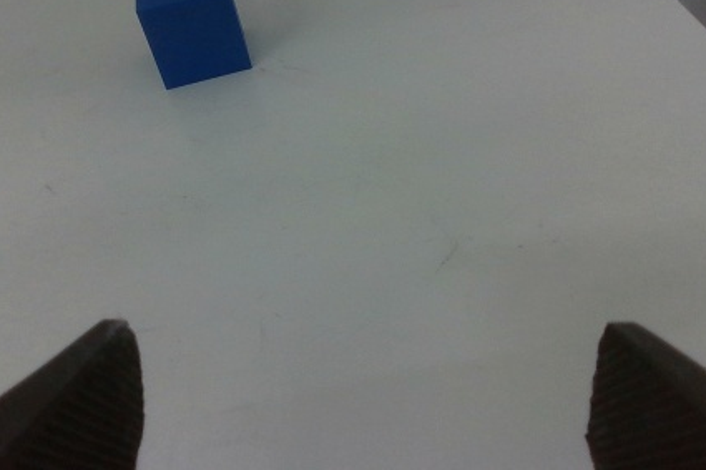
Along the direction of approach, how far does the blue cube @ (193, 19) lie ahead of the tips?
Roughly 31.3 centimeters.
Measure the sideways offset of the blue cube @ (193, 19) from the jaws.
Left 8.1 centimeters.
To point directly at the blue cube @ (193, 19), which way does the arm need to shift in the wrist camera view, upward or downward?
Up.
